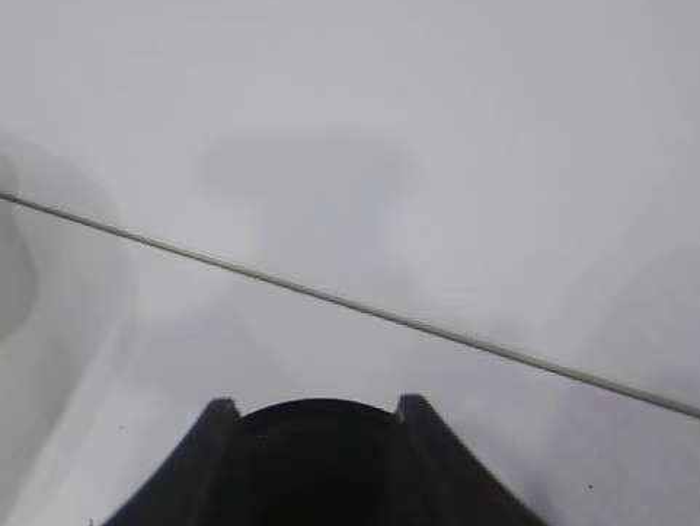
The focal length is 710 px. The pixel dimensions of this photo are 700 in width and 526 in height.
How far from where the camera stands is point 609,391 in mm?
281

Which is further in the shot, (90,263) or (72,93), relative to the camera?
(72,93)

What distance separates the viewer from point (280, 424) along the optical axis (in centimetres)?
17.9

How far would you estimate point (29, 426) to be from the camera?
0.282 meters

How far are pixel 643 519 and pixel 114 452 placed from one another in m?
0.197

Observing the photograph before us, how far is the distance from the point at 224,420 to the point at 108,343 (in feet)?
0.695

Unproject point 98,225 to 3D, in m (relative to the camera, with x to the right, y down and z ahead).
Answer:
(-0.118, -0.018, 0.329)

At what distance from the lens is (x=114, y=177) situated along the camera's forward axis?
34.2 centimetres

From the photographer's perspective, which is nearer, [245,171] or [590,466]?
[590,466]

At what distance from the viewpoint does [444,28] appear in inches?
14.79

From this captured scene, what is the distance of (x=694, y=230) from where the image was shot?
0.312 m

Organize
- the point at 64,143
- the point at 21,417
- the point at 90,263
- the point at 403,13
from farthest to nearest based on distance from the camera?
the point at 403,13 > the point at 64,143 > the point at 90,263 > the point at 21,417

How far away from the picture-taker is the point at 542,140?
1.110 feet

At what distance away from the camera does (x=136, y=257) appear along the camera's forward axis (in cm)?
31.8

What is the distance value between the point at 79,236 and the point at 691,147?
0.281 m

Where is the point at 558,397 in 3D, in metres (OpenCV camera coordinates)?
(0.080, 0.052, 0.280)

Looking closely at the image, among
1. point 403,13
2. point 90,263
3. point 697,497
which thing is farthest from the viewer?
point 403,13

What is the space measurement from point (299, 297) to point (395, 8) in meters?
0.176

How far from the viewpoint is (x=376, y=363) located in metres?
0.290

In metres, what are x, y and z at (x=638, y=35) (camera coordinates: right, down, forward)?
(0.143, -0.113, 0.365)

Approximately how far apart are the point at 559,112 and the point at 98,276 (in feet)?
0.745

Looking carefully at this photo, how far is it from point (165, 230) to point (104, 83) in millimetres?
101

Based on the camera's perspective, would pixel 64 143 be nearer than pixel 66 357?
No
